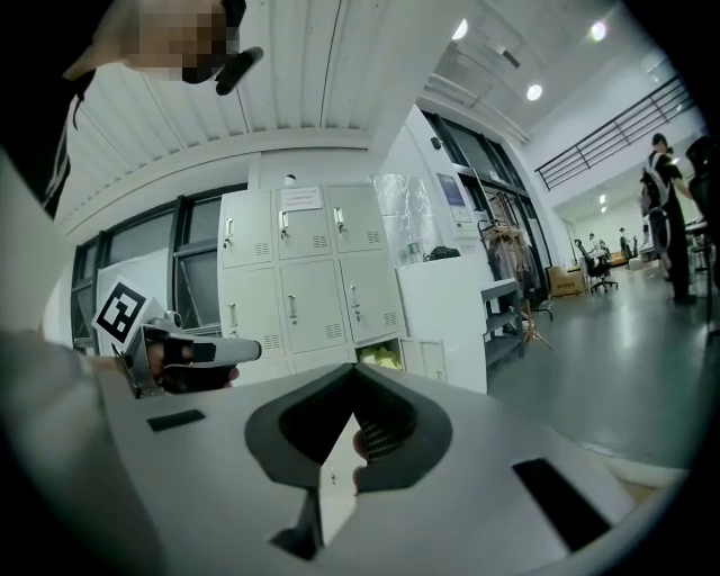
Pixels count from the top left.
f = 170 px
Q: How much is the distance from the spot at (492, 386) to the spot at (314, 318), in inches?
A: About 54.6 in apart.
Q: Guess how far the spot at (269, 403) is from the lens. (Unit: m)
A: Its depth is about 0.063 m.
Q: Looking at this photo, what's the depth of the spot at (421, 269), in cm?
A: 88.1 cm from the camera.
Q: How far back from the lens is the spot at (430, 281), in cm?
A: Around 88.0 cm.
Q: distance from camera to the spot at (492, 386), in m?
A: The depth is 0.975 m.
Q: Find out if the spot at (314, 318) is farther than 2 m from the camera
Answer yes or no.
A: no
